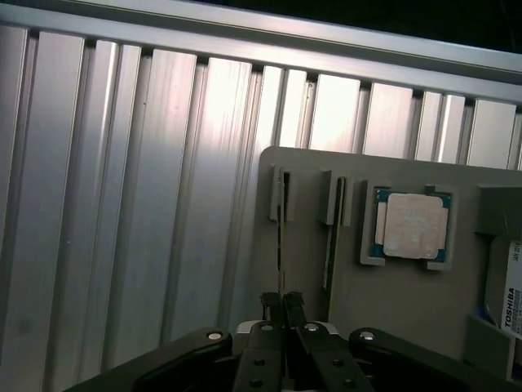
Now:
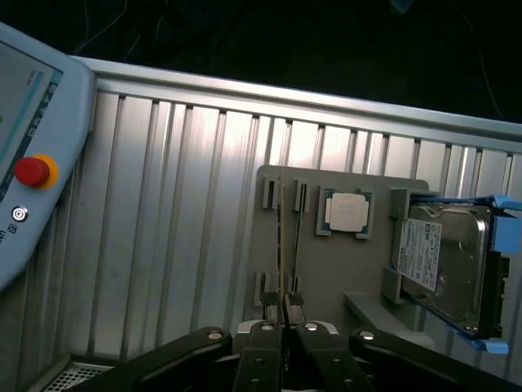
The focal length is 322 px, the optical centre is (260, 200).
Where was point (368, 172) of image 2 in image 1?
[440, 160]
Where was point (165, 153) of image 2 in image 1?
[108, 126]
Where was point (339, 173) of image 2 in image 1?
[397, 161]
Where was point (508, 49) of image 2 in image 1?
out of view
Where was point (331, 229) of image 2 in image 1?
[386, 254]
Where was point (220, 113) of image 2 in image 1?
[199, 62]
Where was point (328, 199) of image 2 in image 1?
[380, 204]
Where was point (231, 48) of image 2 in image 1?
hidden
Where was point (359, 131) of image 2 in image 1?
[426, 92]
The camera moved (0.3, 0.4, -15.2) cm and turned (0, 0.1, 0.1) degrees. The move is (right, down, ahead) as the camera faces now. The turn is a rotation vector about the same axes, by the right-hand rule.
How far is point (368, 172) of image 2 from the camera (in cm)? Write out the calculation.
In image 1: (440, 160)
Lens distortion: small
Corrected for the turn = (440, 160) rotated by (0, -0.1, -0.1) degrees = (439, 160)
Shift in x = 439 - 368 = 71 px
Pixels from centre = 439 - 260 = 179 px
Depth = (focal length · move right - pixels from centre · move ahead) / shift = (322 · 0.3 - 179 · (-15.2)) / 71 = (96.6 - (-2720.8)) / 71 = 2817.4 / 71 = 39.7 cm
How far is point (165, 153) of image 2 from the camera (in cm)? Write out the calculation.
In image 1: (108, 126)
Lens distortion: small
Corrected for the turn = (108, 126) rotated by (0, -0.1, -0.1) degrees = (107, 126)
Shift in x = 107 - 165 = -58 px
Pixels from centre = 107 - 260 = -153 px
Depth = (focal length · move right - pixels from centre · move ahead) / shift = (322 · 0.3 - (-153) · (-15.2)) / (-58) = (96.6 - 2325.6) / (-58) = -2229 / (-58) = 38.4 cm
